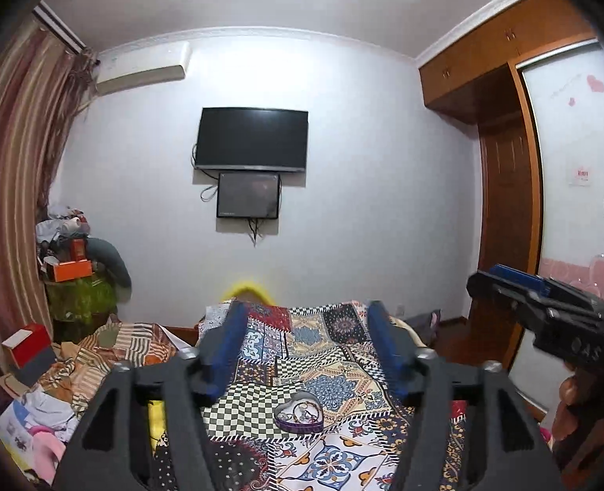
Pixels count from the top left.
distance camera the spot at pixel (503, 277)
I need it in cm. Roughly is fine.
13
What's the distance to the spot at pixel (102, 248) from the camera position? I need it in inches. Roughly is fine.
46
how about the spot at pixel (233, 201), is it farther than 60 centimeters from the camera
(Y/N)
Y
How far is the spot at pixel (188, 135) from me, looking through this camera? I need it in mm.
1421
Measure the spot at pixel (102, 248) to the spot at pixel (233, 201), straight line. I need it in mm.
951
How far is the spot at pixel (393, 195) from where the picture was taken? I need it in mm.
1735
